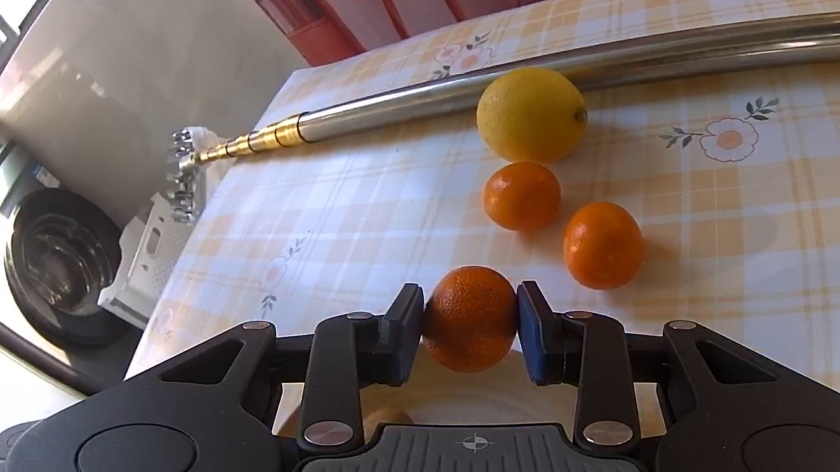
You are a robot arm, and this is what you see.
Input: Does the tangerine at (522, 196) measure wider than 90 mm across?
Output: No
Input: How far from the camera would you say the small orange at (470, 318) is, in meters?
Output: Somewhere near 0.125 m.
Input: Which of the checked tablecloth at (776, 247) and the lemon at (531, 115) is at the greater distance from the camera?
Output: The lemon is further.
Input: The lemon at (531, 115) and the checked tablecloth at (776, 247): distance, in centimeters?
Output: Straight line: 13.6 cm.
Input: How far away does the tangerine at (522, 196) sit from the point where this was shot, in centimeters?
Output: Estimated at 23.0 cm.
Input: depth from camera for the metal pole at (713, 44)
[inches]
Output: It's 9.1 in away.
